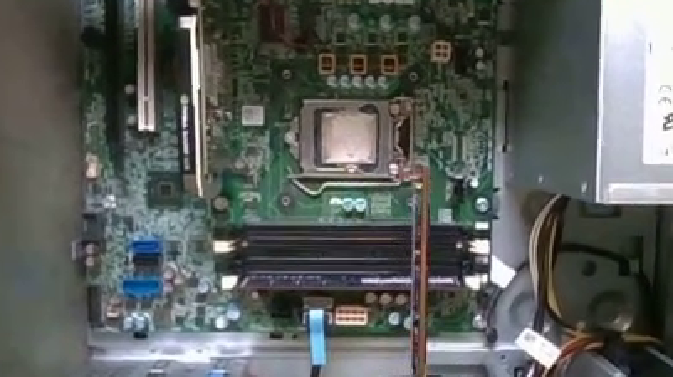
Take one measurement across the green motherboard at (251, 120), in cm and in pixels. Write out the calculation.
Real size ≈ 24.3 cm
Endpoints: (82, 118), (492, 123)
Size in pixels = sqrt((492 - 82)^2 + (123 - 118)^2) = 410 px
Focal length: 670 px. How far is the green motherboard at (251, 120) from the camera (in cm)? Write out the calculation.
Depth = focal length * real size / size in pixels = 670 * 24.3 / 410 = 39.7 cm
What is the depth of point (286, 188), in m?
0.399
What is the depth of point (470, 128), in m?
0.399
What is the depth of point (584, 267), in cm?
41.8
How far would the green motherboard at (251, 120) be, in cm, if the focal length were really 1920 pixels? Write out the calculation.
Depth = focal length * real size / size in pixels = 1920 * 24.3 / 410 = 113.8 cm
